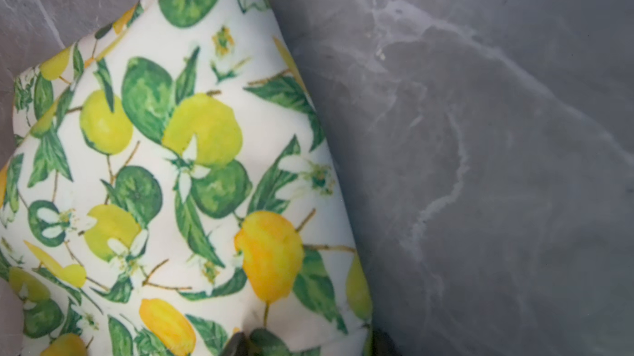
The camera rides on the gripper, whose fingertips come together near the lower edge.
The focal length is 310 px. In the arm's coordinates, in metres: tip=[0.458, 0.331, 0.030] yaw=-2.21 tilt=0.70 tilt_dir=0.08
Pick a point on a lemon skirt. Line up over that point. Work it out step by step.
Lemon skirt: pixel (159, 224)
Spot straight below the gripper: (305, 346)
Offset right in the image ≈ -0.046 m
Offset up in the image ≈ 0.034 m
Image right, in the arm's axes = (cos(yaw), sin(yaw)) = (cos(-2.21), sin(-2.21)) = (-0.597, -0.803)
Image up, in the arm's axes = (-sin(yaw), cos(yaw)) = (0.803, -0.597)
Move = offset right * image right + offset up * image up = -0.046 * (-0.597, -0.803) + 0.034 * (0.803, -0.597) = (0.055, 0.017) m
Target = tip + move = (0.458, 0.331) + (0.055, 0.017) = (0.513, 0.348) m
Length of the move = sqrt(0.055^2 + 0.017^2) = 0.058 m
Lined up before the move (within 0.02 m)? 0.058 >= 0.02, so no
